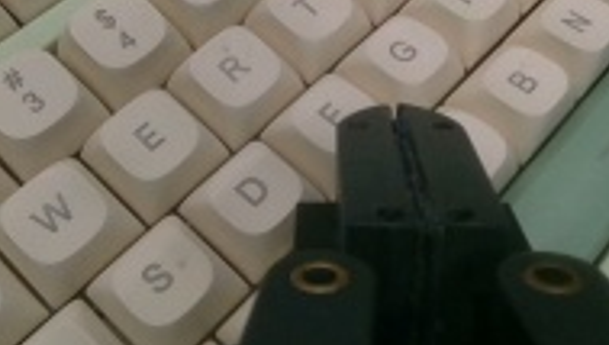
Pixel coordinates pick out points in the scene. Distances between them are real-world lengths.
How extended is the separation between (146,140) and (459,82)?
0.189 feet

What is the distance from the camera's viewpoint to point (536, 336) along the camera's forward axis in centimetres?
6.1

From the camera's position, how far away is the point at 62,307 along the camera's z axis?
0.106 m

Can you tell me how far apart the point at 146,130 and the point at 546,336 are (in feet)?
0.244

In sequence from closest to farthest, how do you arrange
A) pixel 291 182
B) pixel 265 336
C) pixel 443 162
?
1. pixel 265 336
2. pixel 443 162
3. pixel 291 182

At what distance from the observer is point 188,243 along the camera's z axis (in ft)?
0.351

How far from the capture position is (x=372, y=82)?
0.398 ft

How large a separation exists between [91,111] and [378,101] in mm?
48

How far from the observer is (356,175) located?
0.273ft

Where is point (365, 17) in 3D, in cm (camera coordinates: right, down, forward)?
(1.2, -2.9, 13.1)

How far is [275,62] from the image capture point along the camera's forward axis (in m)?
0.122

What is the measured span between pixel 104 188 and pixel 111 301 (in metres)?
0.019

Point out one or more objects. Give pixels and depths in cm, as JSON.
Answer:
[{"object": "keyboard", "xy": [169, 43], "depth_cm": 12.2}]

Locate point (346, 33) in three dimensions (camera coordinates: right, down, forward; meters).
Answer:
(0.008, -0.026, 0.128)

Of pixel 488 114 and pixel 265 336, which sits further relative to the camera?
pixel 488 114

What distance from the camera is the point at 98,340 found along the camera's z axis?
0.101m

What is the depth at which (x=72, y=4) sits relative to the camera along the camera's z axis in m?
0.130

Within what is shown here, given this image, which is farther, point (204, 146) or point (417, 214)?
point (204, 146)
